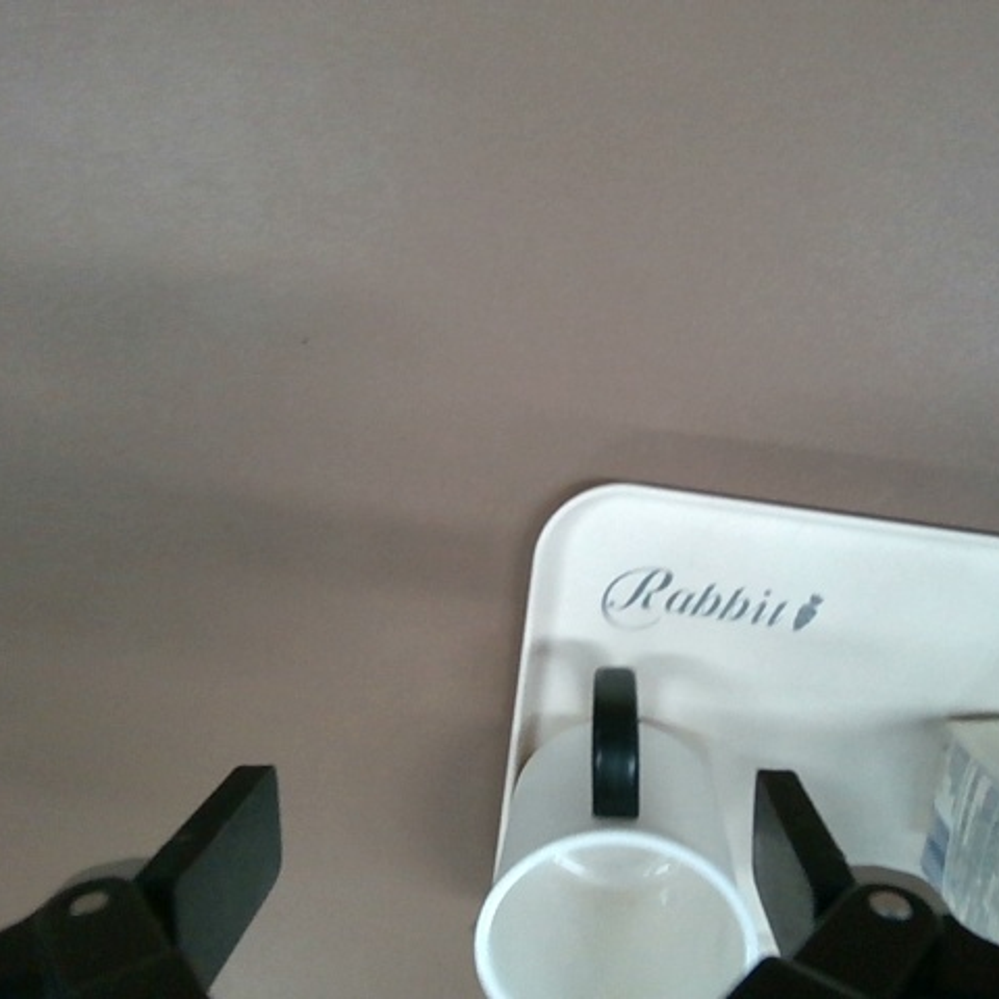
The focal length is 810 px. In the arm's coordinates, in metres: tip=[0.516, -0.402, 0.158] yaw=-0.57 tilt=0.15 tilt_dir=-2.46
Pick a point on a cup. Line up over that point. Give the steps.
Cup: pixel (612, 900)
Going straight down, the gripper lands at: (559, 570)
Offset right in the picture ≈ 0.020 m
Offset up in the picture ≈ -0.157 m
Picture right, in the arm's axes = (cos(yaw), sin(yaw)) = (cos(-0.57), sin(-0.57)) = (0.842, -0.540)
Picture up, in the arm's axes = (-sin(yaw), cos(yaw)) = (0.540, 0.842)
Move = offset right × picture right + offset up × picture up = 0.020 × (0.842, -0.540) + (-0.157) × (0.540, 0.842) = (-0.068, -0.143) m
New position = tip + move = (0.516, -0.402) + (-0.068, -0.143) = (0.448, -0.545) m
Length of the move = √((-0.068)² + (-0.143)²) = 0.158 m
Lined up before the move (within 0.02 m)? 0.158 ≥ 0.02, so no
